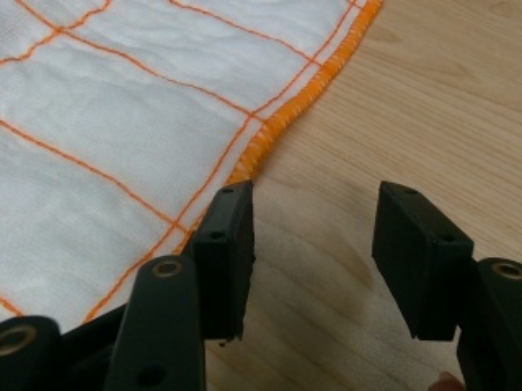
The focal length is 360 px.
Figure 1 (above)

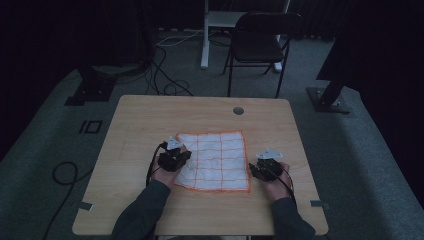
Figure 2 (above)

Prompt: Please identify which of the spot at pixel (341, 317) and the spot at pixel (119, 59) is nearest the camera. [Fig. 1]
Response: spot at pixel (341, 317)

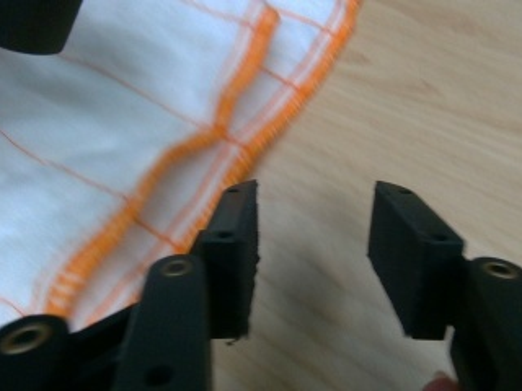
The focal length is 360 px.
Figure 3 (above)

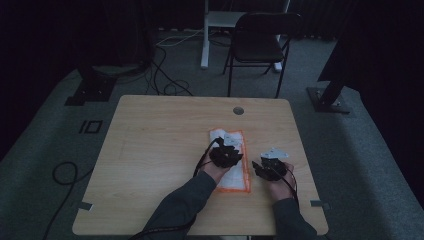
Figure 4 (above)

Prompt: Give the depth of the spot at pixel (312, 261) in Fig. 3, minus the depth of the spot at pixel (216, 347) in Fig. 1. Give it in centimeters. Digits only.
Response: 2.5

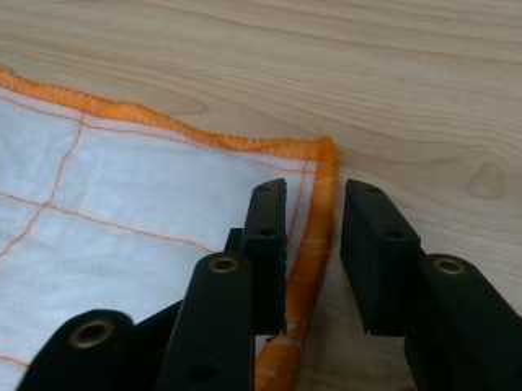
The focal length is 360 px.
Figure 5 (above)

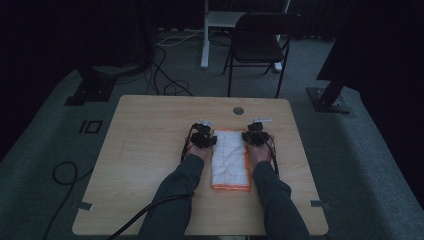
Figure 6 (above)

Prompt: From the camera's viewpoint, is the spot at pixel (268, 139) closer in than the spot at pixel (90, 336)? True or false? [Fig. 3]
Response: False

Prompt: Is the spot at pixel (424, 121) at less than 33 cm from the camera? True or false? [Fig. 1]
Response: True

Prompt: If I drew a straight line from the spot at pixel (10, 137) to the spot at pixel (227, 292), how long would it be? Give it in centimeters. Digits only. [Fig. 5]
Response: 12.0

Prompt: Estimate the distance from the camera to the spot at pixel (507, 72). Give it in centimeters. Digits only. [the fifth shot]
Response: 13.2

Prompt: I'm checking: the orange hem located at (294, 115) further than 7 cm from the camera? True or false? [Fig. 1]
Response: True

